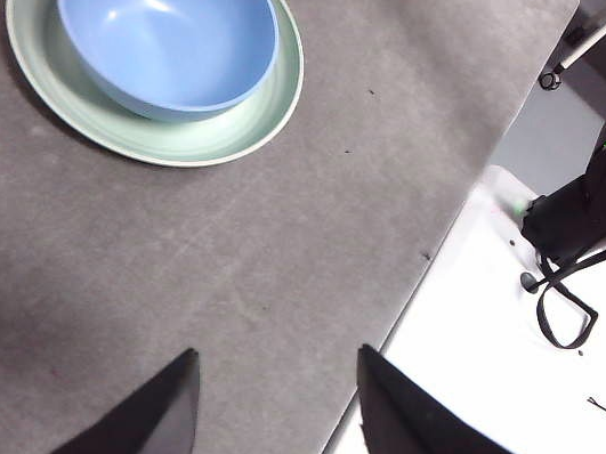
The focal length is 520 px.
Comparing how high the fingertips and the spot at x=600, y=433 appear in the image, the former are higher.
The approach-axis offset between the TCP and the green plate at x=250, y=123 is 291 mm.
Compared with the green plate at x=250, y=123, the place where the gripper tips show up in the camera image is lower.
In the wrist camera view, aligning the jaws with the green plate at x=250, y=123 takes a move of 23 mm left and 15 mm up.
